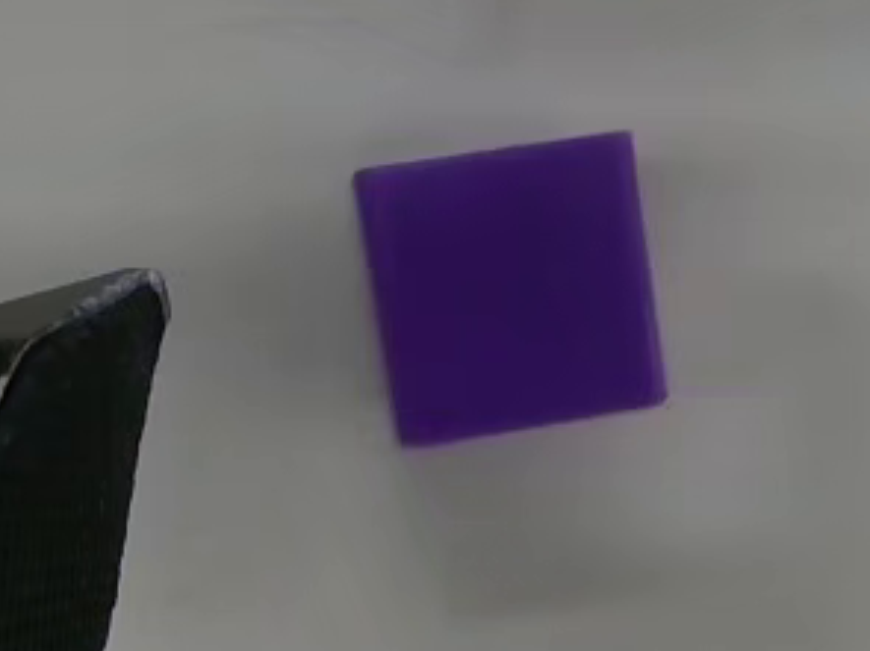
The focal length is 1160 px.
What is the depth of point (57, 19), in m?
0.135
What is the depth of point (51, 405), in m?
0.075
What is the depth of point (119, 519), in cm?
9.1
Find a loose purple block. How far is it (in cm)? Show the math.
Pixel: (508, 284)
Edges: (491, 152), (532, 429)
Apparent span = √((532 − 491)² + (429 − 152)²) = 280 px
True span ≈ 2.9 cm
Distance = focal length × true span / apparent span = 1160 × 2.9 / 280 = 12.0 cm
